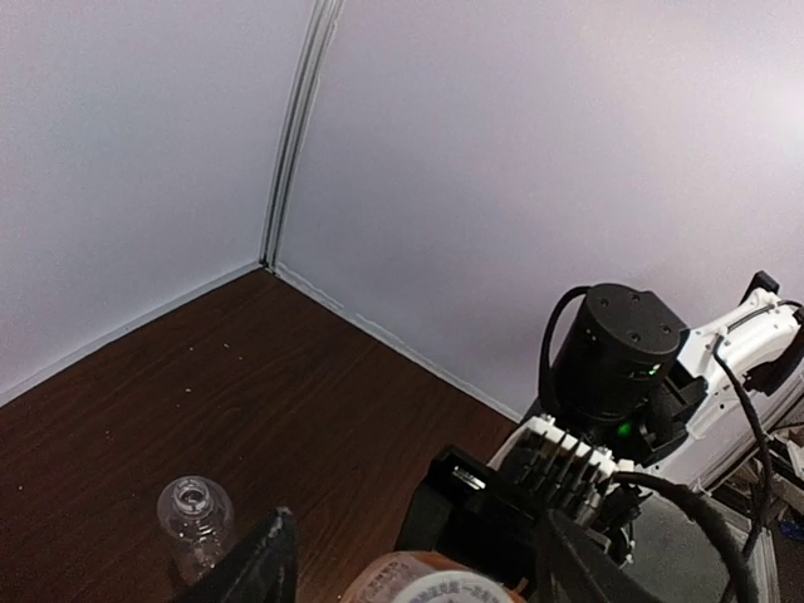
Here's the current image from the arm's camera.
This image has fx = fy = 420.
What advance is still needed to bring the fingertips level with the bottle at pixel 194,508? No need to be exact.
124mm
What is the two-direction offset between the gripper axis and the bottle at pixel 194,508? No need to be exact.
173mm left and 164mm down
